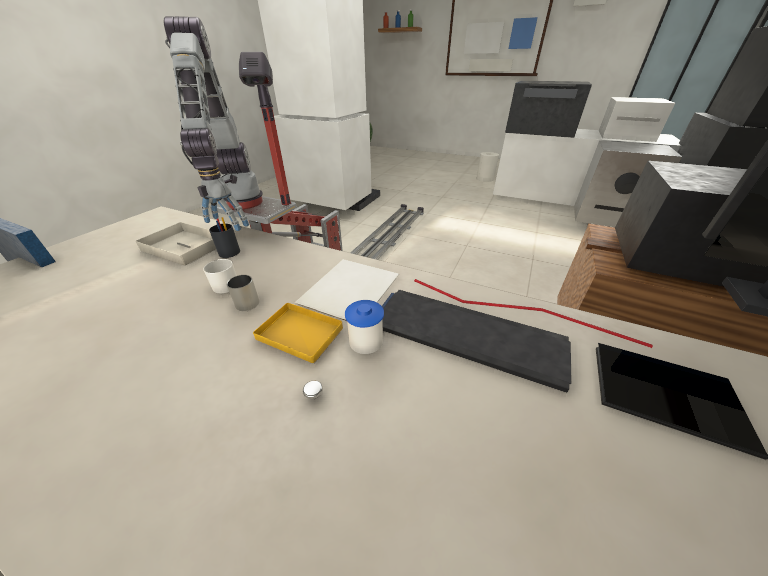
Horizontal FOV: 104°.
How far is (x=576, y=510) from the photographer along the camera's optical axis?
22.26 inches

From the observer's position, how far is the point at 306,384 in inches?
29.58

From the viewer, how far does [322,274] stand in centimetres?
120.0

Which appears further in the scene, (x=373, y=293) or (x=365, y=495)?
(x=373, y=293)

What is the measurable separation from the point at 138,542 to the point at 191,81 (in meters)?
1.131

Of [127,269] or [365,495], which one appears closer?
[365,495]

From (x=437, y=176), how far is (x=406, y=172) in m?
0.525

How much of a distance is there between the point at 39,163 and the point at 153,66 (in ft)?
4.564

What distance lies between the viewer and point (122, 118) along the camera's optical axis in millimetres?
2875

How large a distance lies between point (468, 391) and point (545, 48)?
5819 mm

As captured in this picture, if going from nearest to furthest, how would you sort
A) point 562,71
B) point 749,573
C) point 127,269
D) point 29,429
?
point 749,573
point 29,429
point 127,269
point 562,71

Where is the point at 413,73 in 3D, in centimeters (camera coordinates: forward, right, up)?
(545.1, 53.2, 386.8)

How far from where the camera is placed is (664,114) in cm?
295.1

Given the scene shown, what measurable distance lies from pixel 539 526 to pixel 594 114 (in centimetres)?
599.3

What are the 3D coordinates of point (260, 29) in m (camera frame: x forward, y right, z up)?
(3.912, -1.598, 3.346)

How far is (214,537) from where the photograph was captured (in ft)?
1.758

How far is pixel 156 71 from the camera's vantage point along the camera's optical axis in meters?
3.022

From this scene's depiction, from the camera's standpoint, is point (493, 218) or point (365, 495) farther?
point (493, 218)

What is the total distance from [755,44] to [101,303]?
14.944 feet

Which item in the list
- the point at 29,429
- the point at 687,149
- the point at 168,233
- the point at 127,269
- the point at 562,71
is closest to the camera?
the point at 29,429

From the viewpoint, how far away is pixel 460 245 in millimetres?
2967

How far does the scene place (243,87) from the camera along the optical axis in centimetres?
390.3

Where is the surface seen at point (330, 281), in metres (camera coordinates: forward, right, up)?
(1.151, -0.204, 0.025)
